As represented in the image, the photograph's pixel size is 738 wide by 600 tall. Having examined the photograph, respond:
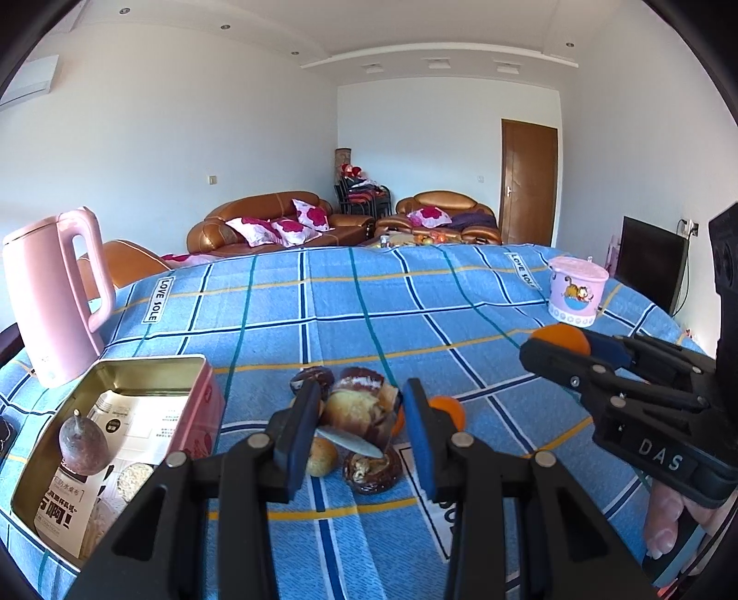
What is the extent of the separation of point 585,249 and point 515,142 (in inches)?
72.16

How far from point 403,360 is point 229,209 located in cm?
262.2

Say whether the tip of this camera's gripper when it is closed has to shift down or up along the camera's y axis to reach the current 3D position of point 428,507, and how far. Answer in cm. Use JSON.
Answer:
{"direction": "down", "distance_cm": 8.3}

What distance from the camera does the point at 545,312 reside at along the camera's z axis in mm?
377

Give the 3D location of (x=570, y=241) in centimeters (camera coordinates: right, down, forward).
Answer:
(294.2, -103.8, 305.8)

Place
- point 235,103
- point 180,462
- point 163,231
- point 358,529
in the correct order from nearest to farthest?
point 180,462, point 358,529, point 163,231, point 235,103

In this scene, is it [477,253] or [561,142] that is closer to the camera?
[477,253]

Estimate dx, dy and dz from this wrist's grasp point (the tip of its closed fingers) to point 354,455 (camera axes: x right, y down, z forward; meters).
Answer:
(-0.004, 0.053, 0.031)

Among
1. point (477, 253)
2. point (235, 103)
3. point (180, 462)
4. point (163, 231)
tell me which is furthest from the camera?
point (235, 103)

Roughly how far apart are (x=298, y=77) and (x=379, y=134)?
1.574 meters

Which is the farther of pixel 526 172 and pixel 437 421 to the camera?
pixel 526 172

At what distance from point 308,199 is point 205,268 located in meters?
3.167

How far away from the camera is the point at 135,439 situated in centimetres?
16.8

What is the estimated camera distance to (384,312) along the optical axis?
0.361 metres

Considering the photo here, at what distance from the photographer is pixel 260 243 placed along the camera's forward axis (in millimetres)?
2099

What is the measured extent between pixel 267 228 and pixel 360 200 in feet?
6.314

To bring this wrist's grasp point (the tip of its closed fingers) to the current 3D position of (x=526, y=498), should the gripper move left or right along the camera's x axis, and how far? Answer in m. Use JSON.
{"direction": "right", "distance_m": 0.047}

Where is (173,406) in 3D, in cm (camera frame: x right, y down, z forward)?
(-17.4, 8.5, 20.9)

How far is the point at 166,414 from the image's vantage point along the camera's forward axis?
200 mm

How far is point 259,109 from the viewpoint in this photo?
8.079 ft

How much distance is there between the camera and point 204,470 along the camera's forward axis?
65 millimetres

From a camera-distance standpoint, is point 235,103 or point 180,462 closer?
point 180,462

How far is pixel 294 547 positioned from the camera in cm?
11.5

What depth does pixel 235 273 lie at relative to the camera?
400mm

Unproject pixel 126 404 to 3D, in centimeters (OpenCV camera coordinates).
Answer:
(-23.6, 9.0, 20.0)

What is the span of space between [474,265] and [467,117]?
417.8 centimetres

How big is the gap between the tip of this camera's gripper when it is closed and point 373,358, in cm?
15.5
